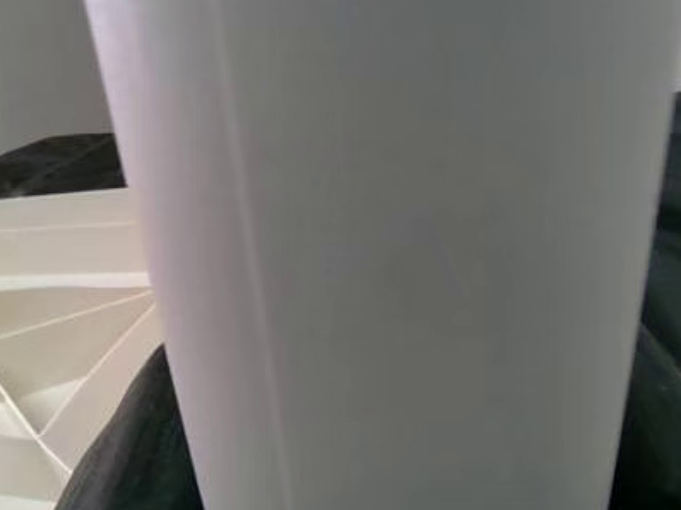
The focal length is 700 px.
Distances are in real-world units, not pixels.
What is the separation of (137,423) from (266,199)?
0.029 metres

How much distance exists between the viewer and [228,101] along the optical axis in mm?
49

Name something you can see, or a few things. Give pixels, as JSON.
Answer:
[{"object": "held leg", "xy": [406, 254]}]

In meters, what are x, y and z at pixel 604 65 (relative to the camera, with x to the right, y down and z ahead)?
(0.019, -0.013, 0.050)

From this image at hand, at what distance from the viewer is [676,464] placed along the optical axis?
57 mm

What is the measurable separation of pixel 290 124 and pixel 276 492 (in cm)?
2.9

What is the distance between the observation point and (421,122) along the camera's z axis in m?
0.048

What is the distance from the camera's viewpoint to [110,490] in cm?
5.9

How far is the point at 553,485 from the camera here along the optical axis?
55 mm

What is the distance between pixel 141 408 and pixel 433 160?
0.039 meters

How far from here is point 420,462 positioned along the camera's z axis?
53mm

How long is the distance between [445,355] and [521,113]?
1.8 cm

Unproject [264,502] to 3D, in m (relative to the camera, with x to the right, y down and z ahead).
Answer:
(-0.006, 0.020, 0.055)

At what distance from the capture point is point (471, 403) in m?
0.053

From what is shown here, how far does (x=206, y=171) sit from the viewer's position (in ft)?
0.172
